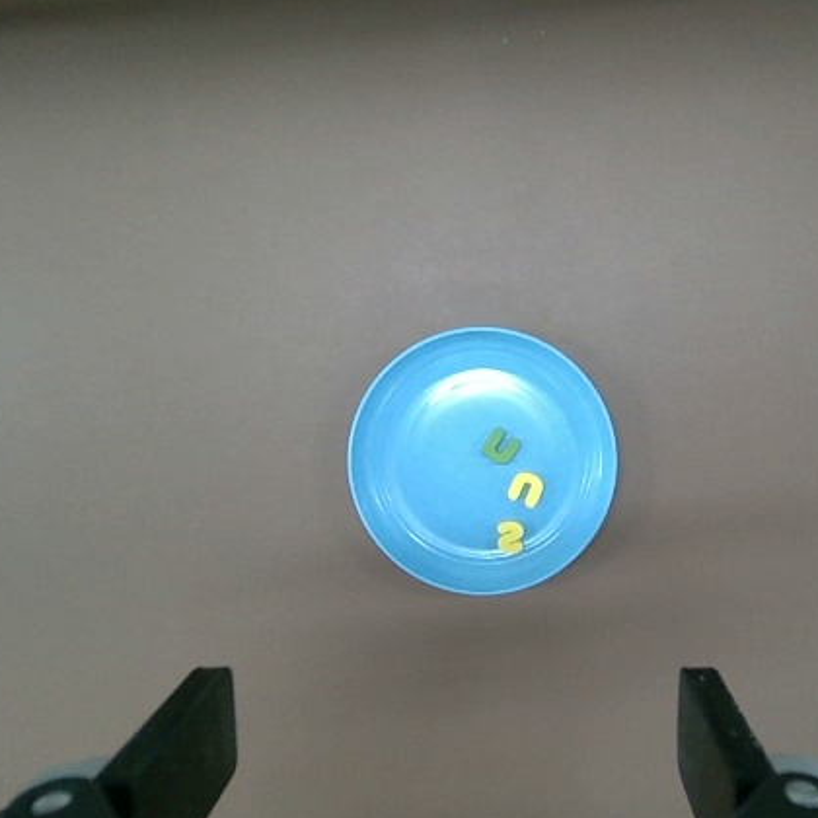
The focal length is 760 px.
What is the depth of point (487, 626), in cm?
58.2
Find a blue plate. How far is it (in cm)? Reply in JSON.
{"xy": [482, 439], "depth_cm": 57.4}
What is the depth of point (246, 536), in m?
0.581
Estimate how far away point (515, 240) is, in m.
0.577
